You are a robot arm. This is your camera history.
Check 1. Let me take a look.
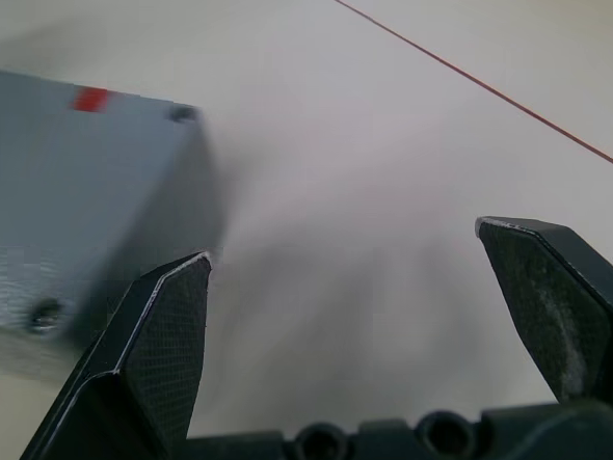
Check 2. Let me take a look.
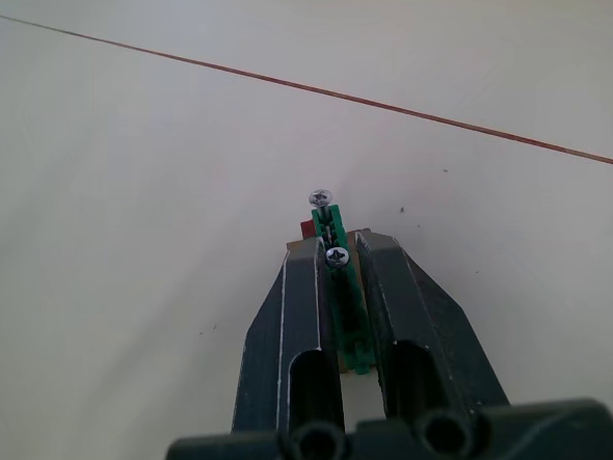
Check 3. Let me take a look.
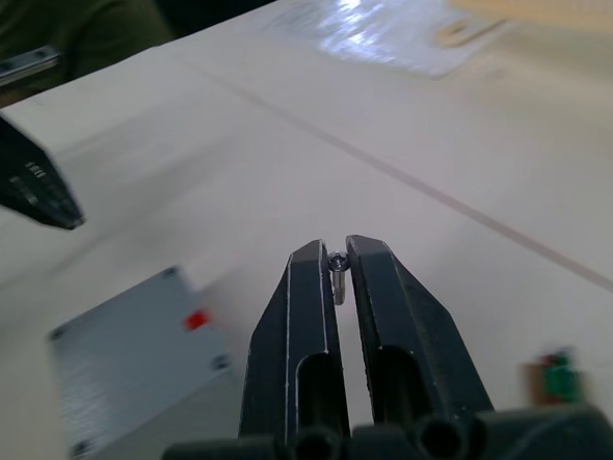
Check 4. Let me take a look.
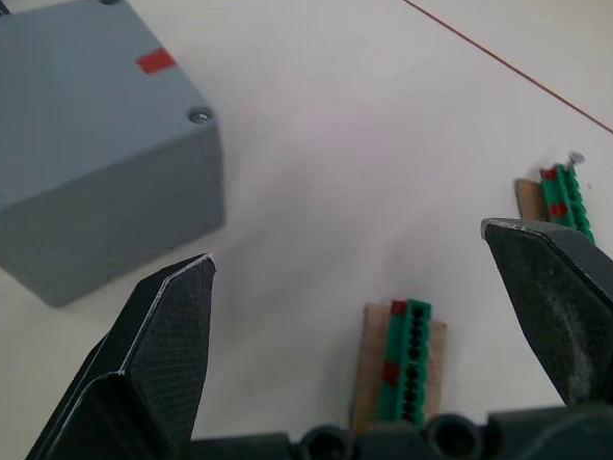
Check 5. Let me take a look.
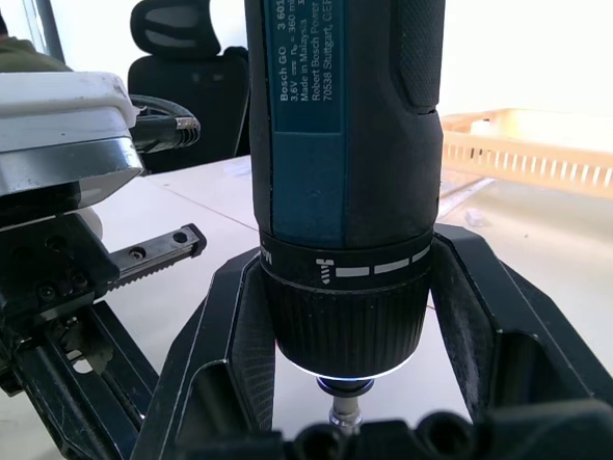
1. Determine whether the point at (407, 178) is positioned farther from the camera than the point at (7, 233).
No.
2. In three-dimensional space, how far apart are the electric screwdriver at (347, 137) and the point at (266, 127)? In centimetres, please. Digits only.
1.5
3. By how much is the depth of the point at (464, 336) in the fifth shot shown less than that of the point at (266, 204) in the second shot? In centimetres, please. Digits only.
7.2
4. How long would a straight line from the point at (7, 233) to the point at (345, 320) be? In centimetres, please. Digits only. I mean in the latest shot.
10.0
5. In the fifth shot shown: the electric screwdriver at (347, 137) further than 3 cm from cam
Yes.
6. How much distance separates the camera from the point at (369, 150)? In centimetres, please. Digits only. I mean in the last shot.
6.6
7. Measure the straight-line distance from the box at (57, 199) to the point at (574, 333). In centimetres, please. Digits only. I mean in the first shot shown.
10.7
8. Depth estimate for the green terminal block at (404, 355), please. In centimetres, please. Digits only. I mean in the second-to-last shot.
13.9
